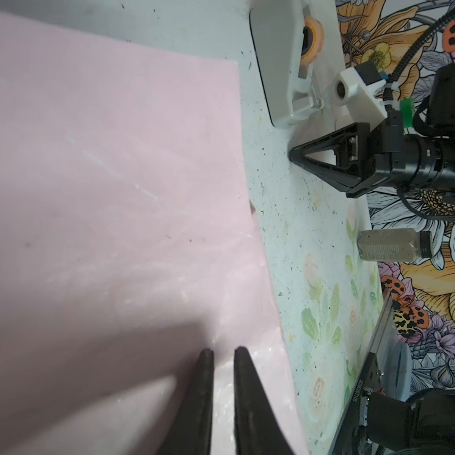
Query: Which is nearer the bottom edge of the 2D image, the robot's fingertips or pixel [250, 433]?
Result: pixel [250, 433]
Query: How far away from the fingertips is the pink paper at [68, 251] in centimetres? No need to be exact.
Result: about 7 centimetres
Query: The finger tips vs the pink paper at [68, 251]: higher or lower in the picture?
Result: lower
